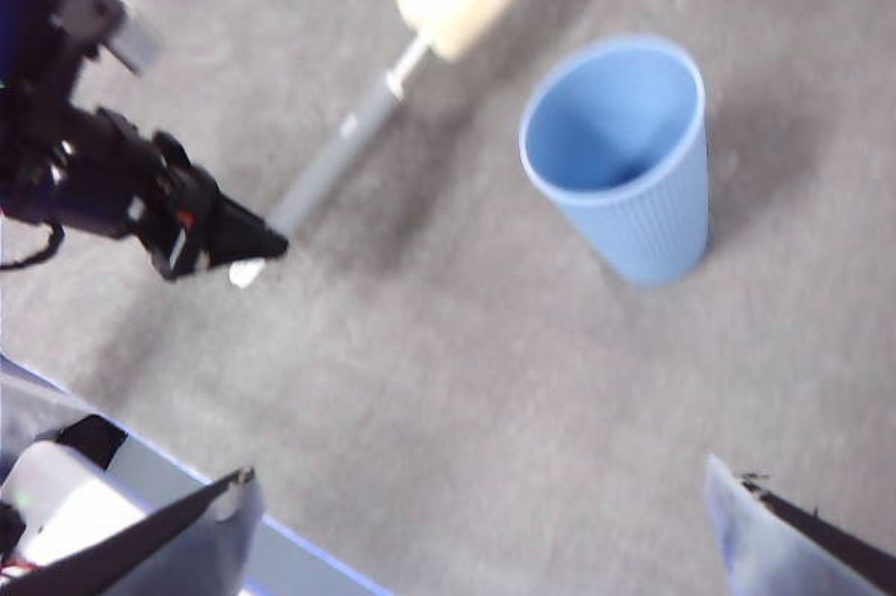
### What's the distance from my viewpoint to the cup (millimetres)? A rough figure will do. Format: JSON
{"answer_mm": 366}

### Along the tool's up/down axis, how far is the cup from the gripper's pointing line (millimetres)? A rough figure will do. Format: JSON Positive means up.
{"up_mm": 41}

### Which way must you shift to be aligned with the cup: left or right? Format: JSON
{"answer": "right"}

